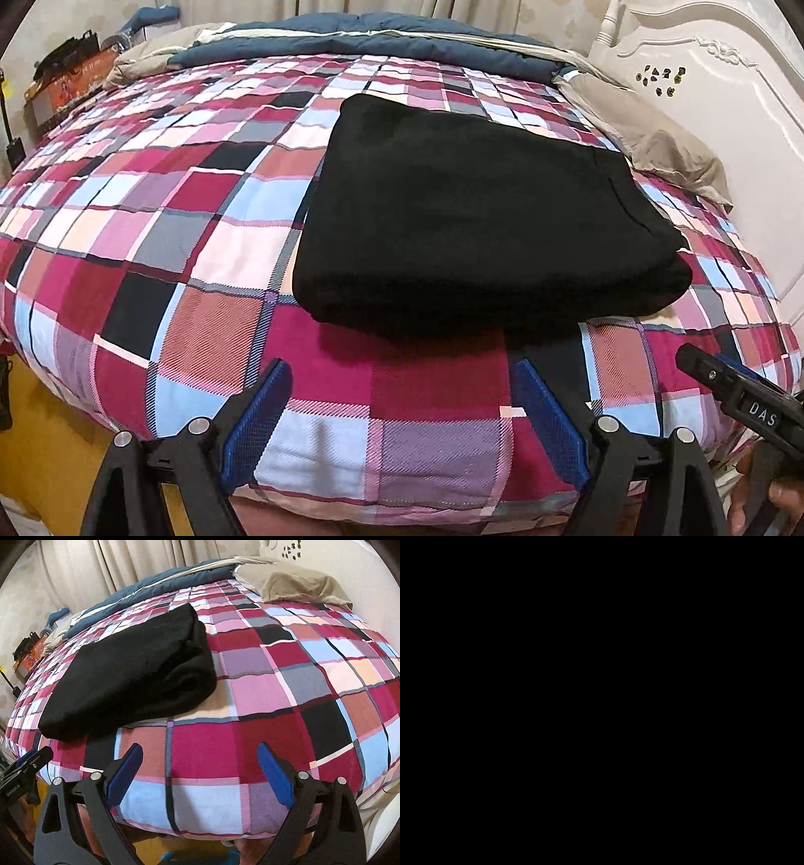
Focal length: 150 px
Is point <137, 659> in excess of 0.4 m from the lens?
nope
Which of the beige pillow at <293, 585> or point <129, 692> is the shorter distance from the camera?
point <129, 692>
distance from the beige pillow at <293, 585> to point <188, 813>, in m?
0.588 m
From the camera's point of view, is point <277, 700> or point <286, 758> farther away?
point <277, 700>
